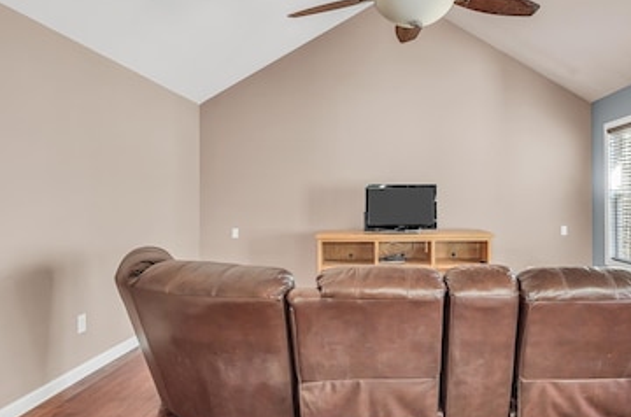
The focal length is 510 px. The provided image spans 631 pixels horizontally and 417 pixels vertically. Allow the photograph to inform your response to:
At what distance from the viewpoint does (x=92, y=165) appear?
3876 mm

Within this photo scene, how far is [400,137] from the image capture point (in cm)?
571

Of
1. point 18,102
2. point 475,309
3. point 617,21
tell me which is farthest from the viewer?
point 617,21

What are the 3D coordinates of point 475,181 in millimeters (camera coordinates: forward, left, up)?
(5631, -1860, 312)

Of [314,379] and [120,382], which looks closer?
[314,379]

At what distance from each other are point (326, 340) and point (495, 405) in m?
0.86

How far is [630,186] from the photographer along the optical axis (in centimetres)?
482

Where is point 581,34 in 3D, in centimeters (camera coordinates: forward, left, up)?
(429, -244, 160)

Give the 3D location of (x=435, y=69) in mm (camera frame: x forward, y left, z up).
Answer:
(5652, -1396, 1605)

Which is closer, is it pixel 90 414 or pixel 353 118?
pixel 90 414

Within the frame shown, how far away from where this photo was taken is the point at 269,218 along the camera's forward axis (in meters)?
5.91

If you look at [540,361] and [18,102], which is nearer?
[540,361]

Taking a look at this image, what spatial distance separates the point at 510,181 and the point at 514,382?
12.2ft

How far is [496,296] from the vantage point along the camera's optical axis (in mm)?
2187

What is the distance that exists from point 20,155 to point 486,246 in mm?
4120

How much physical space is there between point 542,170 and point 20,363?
5053 mm

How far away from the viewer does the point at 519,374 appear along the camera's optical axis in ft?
7.51

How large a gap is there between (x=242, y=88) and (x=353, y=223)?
1.99m

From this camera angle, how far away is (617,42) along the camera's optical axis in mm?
4127

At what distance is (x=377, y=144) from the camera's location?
5741 millimetres

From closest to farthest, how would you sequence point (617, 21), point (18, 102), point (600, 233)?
point (18, 102), point (617, 21), point (600, 233)

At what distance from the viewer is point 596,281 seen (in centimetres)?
217

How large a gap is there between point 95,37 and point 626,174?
4951mm
